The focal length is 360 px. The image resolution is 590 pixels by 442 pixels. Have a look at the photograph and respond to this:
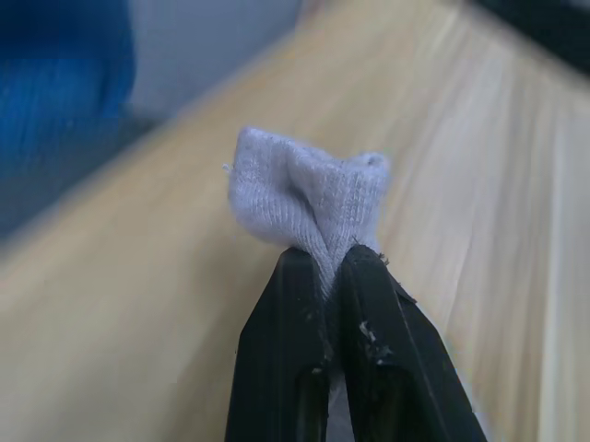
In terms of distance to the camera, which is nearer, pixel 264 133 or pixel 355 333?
pixel 355 333

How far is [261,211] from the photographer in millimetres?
90

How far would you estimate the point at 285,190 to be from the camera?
0.305 ft

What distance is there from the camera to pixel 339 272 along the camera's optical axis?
0.262 ft

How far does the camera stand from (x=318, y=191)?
0.283 ft

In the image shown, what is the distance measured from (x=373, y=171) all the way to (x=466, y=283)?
4.00 inches

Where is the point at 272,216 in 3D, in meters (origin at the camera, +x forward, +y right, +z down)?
(0.089, -0.005, 0.000)

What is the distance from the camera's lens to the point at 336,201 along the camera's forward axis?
0.275 ft

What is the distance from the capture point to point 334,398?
0.075 m

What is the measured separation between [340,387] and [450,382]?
23 millimetres

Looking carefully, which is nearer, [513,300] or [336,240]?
[336,240]

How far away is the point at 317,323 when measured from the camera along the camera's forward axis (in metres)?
0.064

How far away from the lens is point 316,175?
0.287 feet

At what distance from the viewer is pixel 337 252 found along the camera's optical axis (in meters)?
0.080

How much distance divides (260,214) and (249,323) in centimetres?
3.0

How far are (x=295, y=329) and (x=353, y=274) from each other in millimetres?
18

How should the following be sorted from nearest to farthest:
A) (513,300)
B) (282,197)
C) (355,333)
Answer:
(355,333), (282,197), (513,300)

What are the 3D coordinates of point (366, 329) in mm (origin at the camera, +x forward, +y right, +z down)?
(63, 13, 19)

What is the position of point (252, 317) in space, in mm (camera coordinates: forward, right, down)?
(70, -8, 19)

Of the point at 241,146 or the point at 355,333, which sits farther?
the point at 241,146

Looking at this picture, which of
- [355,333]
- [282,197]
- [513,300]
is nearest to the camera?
[355,333]

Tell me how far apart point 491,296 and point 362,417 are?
12.5 cm
